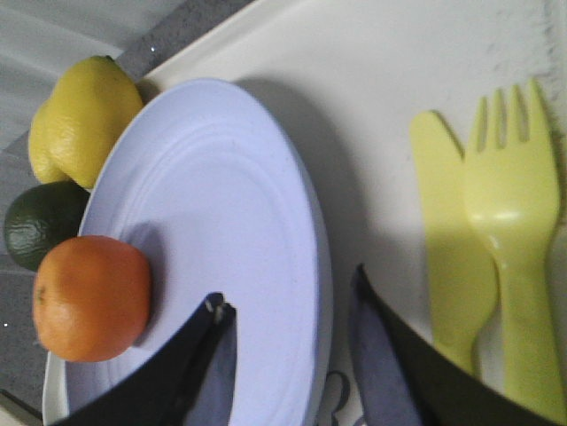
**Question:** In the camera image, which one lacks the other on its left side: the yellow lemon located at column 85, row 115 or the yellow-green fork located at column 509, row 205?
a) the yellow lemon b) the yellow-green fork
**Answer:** a) the yellow lemon

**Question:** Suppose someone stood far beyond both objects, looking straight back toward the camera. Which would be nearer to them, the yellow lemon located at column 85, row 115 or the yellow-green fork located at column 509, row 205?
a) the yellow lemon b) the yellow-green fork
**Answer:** a) the yellow lemon

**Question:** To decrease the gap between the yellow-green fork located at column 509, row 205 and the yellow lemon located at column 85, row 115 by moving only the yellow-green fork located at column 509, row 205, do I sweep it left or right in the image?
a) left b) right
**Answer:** a) left

